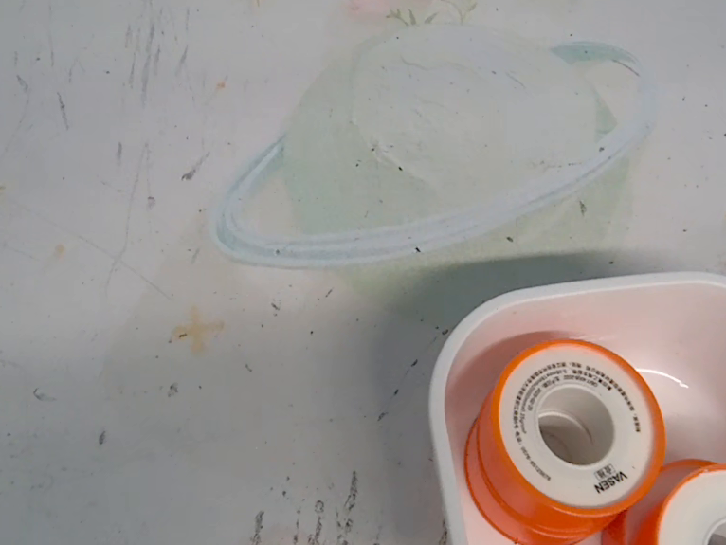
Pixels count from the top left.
For my lab report, what is the width of the orange roll @ (568, 433) (centimeters)? Tell me briefly. Answer: 7.0 cm
Give me the range from the camera to the orange roll @ (568, 433). (in centimeters) Tell me briefly. Answer: Somewhere near 27.9 cm.
